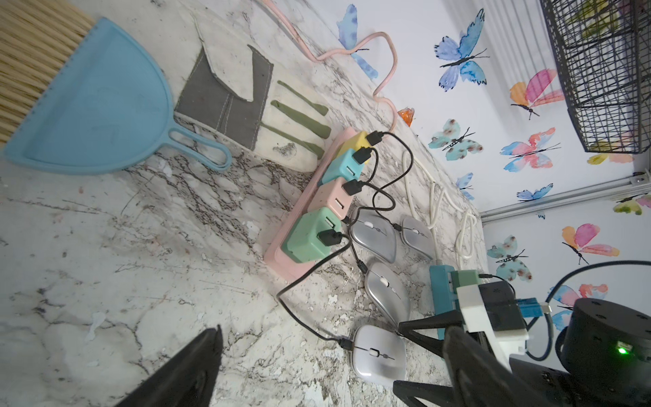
Question: Suppose the pink power strip near (288, 269) got nudged directly toward the dustpan near (100, 119). Would it move to the left or right in the image?
(1) left
(2) right
Answer: (1) left

Question: Would moving the pink power strip near (288, 269) leftward in the camera view bring it horizontally closer to the dustpan near (100, 119)?
(1) yes
(2) no
Answer: (1) yes

